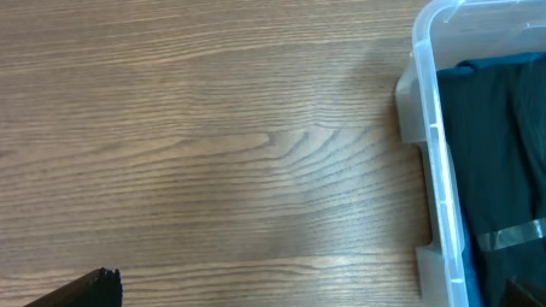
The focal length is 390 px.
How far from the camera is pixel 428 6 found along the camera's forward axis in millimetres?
255

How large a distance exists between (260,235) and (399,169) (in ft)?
0.498

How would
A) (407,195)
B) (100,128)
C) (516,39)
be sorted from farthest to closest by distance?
(100,128) → (407,195) → (516,39)

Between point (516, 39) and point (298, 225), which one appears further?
point (298, 225)

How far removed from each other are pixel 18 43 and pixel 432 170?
1.379 ft

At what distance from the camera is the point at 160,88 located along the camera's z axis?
40.6 cm

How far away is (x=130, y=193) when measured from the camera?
0.398m

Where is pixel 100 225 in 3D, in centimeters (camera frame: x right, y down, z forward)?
(-16.7, 7.1, 39.7)

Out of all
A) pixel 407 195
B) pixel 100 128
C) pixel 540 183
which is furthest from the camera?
pixel 100 128

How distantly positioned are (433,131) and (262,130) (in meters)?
0.187

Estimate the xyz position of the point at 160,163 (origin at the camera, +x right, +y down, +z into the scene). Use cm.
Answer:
(-11.0, 1.0, 39.9)

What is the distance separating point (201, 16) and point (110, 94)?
12.2 cm

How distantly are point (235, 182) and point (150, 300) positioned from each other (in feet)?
0.457

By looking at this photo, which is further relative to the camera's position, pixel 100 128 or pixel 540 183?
pixel 100 128

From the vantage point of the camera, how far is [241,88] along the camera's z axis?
15.76 inches

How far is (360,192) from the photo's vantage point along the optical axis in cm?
38.2

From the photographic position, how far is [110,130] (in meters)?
0.406

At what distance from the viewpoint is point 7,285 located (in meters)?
0.399

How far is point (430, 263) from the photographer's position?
0.337 meters

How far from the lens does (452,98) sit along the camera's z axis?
0.275 metres

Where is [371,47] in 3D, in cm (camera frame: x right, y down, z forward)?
(10.2, -10.9, 39.5)

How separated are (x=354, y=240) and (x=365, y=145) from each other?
9.5 centimetres
